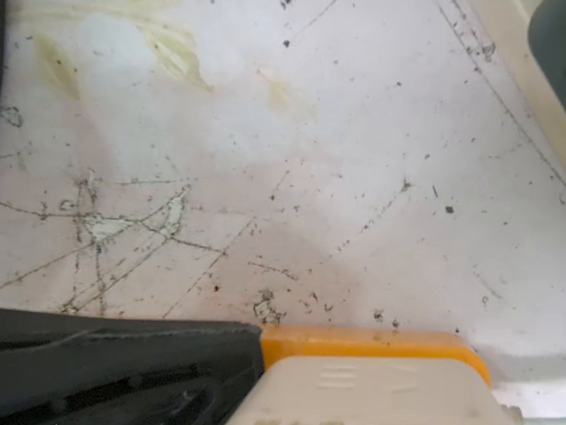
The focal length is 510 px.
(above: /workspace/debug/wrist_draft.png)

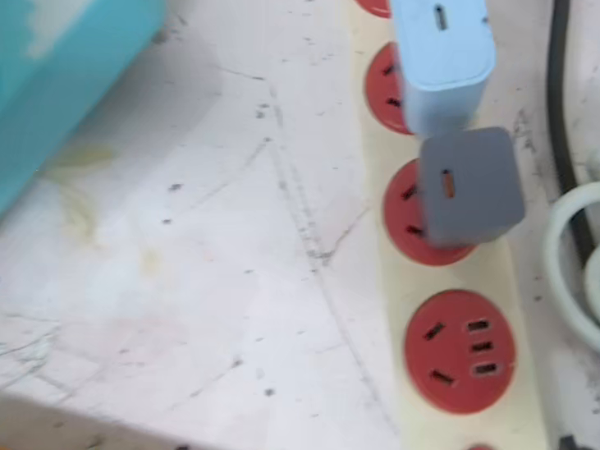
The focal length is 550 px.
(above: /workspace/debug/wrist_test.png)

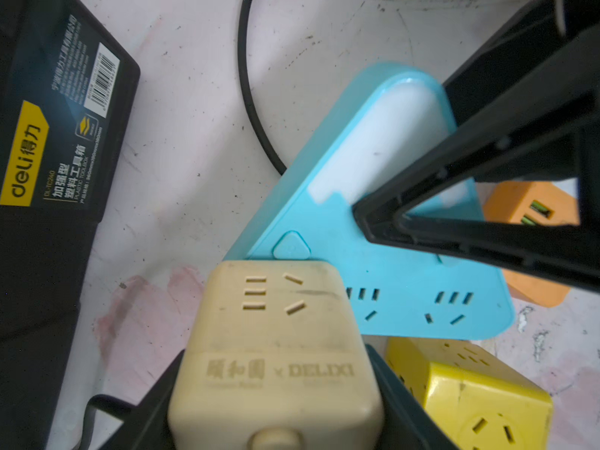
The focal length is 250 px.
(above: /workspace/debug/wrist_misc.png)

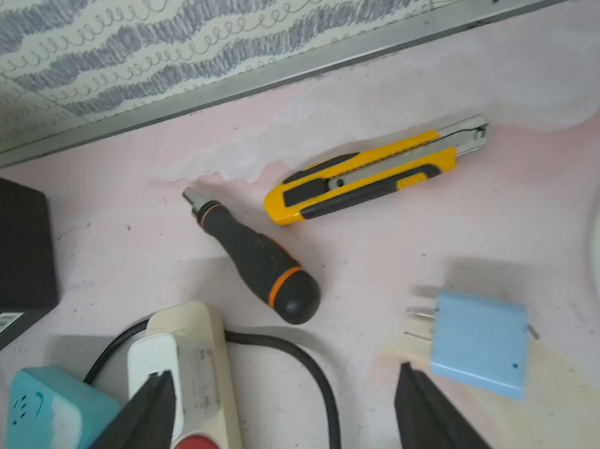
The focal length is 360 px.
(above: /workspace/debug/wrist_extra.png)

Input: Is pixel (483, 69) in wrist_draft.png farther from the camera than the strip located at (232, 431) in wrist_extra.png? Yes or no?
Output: No
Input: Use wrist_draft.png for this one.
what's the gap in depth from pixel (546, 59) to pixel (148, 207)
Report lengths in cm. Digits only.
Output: 6.3
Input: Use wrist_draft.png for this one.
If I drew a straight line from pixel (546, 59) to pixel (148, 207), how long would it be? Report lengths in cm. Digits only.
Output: 13.6
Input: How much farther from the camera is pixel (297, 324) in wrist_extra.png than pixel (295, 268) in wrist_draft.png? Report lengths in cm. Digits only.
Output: 6.3
